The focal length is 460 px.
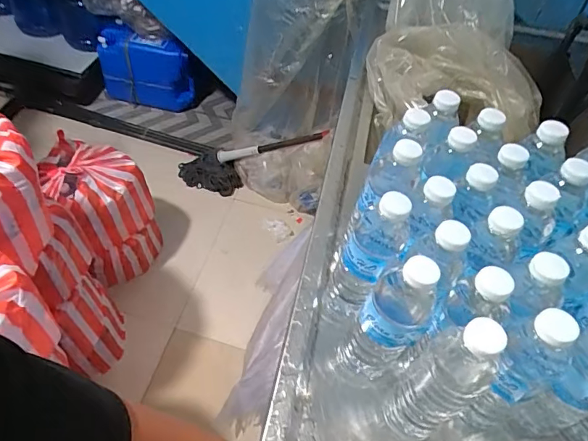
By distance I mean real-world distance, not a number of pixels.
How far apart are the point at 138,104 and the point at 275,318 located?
1.639 m

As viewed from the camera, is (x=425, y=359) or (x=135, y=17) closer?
(x=425, y=359)

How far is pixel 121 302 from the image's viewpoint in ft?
4.940

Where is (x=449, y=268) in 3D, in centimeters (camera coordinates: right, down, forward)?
(17.4, 5.3, 53.0)

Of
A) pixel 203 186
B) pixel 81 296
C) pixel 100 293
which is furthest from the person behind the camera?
pixel 203 186

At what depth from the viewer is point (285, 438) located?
50.0 centimetres

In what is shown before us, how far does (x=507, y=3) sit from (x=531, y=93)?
21.0 cm

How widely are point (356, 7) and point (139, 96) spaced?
1303 mm

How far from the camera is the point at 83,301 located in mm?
1120

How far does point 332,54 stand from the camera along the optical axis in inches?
61.36

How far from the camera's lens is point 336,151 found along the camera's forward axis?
2.647 ft

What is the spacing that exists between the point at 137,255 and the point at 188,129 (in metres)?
0.933

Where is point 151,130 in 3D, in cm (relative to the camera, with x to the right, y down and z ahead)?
(-69.0, -43.5, 216.5)

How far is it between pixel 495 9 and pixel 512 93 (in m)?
0.210

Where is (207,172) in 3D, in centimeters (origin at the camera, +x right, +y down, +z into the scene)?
(-36.3, -20.2, 189.9)

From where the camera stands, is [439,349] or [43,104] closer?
[439,349]

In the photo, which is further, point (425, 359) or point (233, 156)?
point (233, 156)

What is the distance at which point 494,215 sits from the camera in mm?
481

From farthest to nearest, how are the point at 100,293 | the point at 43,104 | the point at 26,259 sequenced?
the point at 43,104 → the point at 100,293 → the point at 26,259

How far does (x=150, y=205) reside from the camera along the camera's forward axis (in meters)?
1.473

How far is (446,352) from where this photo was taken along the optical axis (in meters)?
0.489

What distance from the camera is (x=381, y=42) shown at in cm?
99.1

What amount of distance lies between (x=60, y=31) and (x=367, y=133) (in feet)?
6.824
